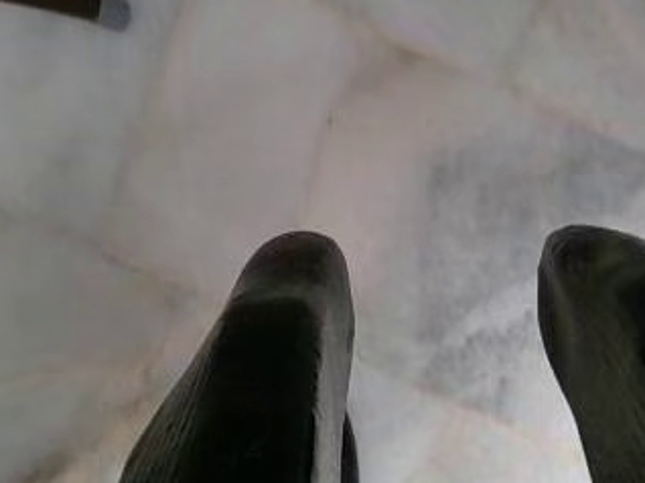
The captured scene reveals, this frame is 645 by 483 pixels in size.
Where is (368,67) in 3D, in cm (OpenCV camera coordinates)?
(3.8, -14.4, 66.5)

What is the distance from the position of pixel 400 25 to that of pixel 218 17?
153 millimetres

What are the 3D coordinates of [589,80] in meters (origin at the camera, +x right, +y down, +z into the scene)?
(0.223, -0.135, 0.659)

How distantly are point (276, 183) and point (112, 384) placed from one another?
20.5 centimetres

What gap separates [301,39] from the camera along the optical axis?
0.67 meters

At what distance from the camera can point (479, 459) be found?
0.64 m

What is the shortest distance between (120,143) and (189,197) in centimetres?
7.3

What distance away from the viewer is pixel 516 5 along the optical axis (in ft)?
2.18

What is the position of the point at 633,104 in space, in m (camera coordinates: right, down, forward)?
(0.260, -0.114, 0.657)

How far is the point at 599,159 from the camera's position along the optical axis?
654 mm

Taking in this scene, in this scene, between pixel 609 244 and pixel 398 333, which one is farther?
pixel 398 333

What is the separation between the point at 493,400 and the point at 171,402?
60.1 centimetres

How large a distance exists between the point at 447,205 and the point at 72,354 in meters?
0.32

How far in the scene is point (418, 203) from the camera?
2.149 feet

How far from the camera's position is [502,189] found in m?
0.65

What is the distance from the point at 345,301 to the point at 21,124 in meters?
0.63

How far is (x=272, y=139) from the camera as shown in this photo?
66.3cm

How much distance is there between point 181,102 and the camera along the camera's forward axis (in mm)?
668

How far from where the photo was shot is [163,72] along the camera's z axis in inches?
26.40

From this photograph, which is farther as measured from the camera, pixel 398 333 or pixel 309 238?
pixel 398 333

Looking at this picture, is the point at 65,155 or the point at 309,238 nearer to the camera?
the point at 309,238
